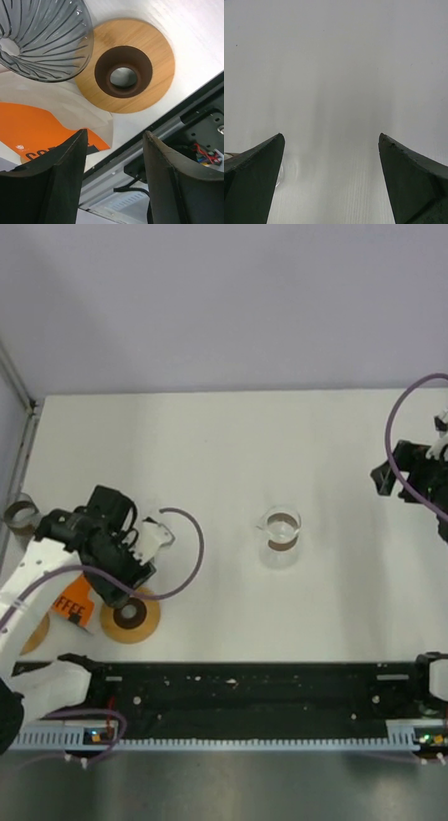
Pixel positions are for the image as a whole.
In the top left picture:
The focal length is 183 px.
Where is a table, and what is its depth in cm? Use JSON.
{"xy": [204, 28], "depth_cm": 19.1}
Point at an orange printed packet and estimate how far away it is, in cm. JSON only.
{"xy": [12, 123], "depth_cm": 21.2}
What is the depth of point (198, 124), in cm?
27.0
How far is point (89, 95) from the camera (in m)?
0.244
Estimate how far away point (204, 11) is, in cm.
18.1
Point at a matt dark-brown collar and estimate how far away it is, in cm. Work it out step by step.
Position in the image: (143, 65)
Edge pixels: (94, 72), (152, 72)
Size in pixels = 152 - 94 = 58 px
True size ≈ 6.9 cm
Depth = focal length · true size / size in pixels = 183 · 6.9 / 58 = 21.8 cm
